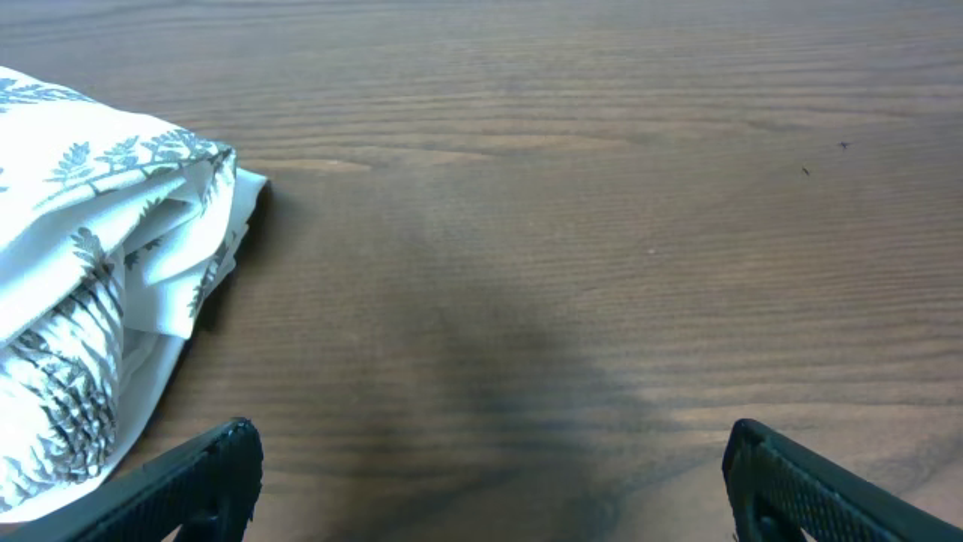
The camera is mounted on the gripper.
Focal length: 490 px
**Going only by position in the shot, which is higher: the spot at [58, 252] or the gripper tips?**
the spot at [58, 252]

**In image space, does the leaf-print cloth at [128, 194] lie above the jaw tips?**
yes

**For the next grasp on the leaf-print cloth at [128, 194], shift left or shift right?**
left

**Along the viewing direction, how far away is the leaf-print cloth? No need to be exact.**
roughly 16 cm

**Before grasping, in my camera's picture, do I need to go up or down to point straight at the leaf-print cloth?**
up

